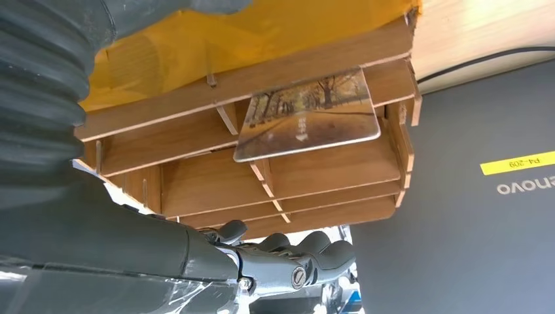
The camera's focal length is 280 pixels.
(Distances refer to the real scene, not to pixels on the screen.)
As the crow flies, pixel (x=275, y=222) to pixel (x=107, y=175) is 0.147 m.
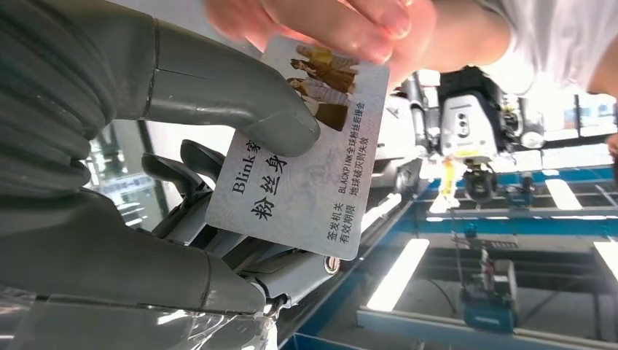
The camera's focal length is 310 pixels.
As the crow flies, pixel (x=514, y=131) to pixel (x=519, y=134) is 0.035 m.
